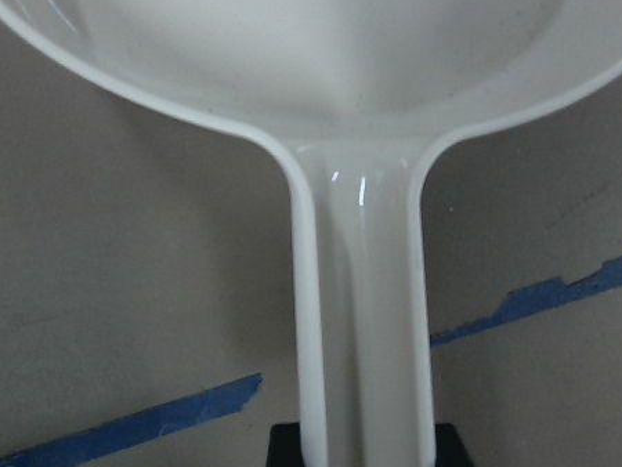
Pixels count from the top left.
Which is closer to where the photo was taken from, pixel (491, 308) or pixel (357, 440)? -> Pixel (357, 440).
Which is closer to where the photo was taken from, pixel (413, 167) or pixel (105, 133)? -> Pixel (413, 167).
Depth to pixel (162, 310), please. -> 20.8 cm.
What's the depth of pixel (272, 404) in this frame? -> 21.2 cm.
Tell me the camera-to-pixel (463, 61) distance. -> 20.8 cm.
